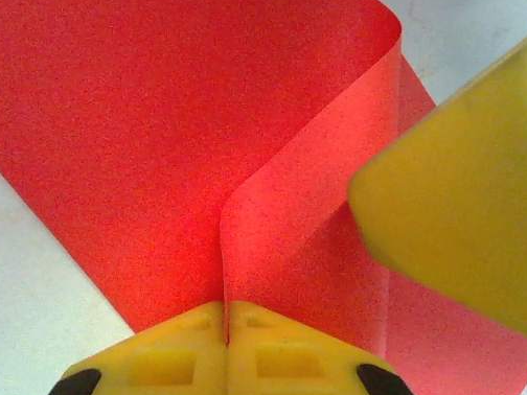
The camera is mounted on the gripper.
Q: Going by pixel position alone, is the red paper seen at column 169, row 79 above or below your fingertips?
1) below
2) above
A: 2
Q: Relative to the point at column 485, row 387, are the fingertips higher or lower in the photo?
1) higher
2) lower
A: 1
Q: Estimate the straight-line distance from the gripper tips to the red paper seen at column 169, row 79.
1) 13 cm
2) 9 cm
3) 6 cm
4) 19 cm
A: 3
